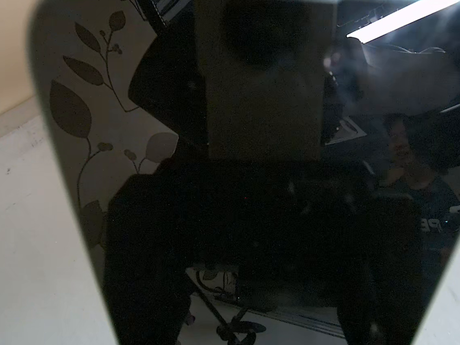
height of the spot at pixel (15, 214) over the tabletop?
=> Relative to the tabletop, the height of the spot at pixel (15, 214) is 0mm.
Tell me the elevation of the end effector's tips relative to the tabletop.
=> The tool tip's height over the tabletop is 93mm.
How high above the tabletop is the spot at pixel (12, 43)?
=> The spot at pixel (12, 43) is 27mm above the tabletop.
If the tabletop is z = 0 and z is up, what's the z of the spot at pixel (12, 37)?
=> Measured up from the tabletop, the spot at pixel (12, 37) is at 31mm.
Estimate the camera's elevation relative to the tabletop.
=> The camera is 198mm above the tabletop.
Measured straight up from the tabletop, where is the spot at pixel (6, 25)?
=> Relative to the tabletop, the height of the spot at pixel (6, 25) is 39mm.
